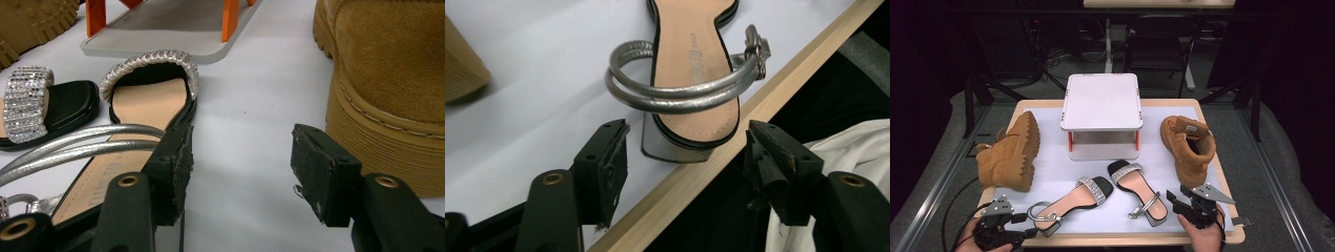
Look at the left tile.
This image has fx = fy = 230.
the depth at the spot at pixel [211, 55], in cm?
26.2
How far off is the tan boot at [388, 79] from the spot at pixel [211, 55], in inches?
7.4
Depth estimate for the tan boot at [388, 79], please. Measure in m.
0.108
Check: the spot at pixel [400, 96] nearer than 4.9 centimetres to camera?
no
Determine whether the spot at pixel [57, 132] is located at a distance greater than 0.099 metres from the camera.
yes
